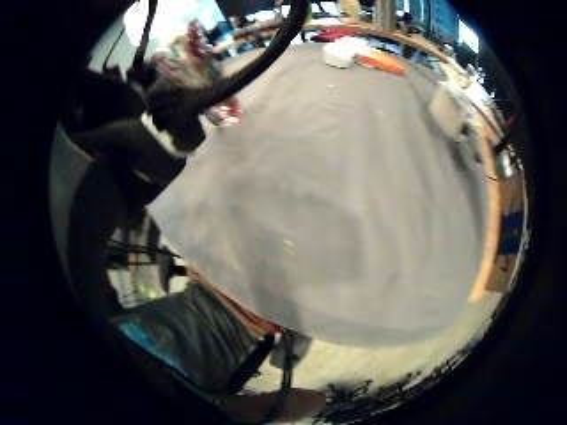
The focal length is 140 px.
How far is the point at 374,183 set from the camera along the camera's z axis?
0.669 feet

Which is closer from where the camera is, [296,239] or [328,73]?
[296,239]

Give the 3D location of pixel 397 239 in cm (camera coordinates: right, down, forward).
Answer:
(18.1, 7.5, 17.5)

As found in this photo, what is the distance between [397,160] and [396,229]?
12.8 cm

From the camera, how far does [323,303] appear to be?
16.8cm

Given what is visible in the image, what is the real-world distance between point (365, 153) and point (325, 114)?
0.114 m

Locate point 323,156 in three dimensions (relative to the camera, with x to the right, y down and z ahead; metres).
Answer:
(0.063, -0.063, 0.226)

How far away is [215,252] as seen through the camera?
0.205 m

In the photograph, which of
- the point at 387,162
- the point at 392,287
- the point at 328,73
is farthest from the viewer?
the point at 328,73

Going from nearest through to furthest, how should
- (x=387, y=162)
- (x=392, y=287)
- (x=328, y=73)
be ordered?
1. (x=392, y=287)
2. (x=387, y=162)
3. (x=328, y=73)

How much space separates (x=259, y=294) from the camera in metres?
0.181

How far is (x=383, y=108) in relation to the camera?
0.788 feet

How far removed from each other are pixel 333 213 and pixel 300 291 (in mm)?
131

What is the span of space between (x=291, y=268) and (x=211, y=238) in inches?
5.61

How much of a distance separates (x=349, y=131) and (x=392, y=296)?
0.306 meters

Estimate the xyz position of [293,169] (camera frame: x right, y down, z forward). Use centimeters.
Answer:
(1.2, -4.1, 22.5)

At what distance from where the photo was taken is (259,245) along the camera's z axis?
0.661 ft

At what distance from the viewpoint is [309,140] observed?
9.30 inches

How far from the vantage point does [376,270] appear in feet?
0.559

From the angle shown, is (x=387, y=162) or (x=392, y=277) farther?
(x=387, y=162)

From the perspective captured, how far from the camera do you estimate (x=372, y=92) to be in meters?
0.257

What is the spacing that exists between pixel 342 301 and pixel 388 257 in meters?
0.101
